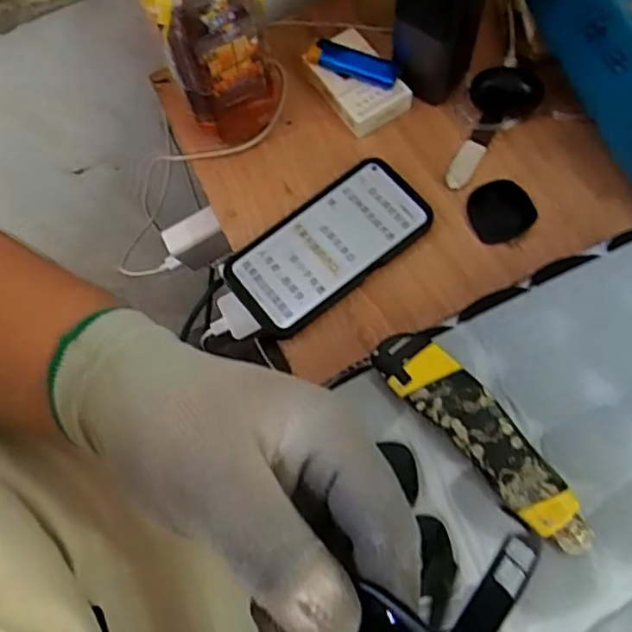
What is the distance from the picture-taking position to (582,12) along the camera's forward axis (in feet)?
1.431

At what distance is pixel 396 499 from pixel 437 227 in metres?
0.339

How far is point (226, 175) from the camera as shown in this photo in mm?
526

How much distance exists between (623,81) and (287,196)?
10.54 inches

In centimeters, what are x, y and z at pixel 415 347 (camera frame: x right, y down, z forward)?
(6.2, 1.9, 37.2)

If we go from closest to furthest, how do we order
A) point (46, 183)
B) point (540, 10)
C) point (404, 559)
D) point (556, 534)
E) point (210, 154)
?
1. point (404, 559)
2. point (556, 534)
3. point (540, 10)
4. point (210, 154)
5. point (46, 183)

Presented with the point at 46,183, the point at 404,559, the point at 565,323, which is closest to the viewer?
the point at 404,559

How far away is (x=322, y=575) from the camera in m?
0.177

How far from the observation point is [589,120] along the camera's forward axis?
0.518m

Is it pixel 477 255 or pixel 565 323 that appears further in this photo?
pixel 477 255

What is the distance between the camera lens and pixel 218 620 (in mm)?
298

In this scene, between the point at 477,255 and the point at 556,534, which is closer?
the point at 556,534

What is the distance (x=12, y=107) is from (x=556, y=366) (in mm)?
516

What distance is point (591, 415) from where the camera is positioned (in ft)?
1.206

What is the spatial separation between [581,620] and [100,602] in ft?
0.849

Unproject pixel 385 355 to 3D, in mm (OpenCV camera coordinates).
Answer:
(43, 24, 372)

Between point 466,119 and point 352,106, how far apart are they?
4.00 inches

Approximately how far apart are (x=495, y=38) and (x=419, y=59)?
0.102m

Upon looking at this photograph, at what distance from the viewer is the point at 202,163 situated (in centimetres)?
53.3

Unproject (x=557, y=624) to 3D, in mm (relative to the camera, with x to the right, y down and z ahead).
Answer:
(135, 172, 336)

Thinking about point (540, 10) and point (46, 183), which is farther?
point (46, 183)

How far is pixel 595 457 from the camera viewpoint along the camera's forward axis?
0.359 m

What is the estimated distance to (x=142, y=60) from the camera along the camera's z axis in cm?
56.0
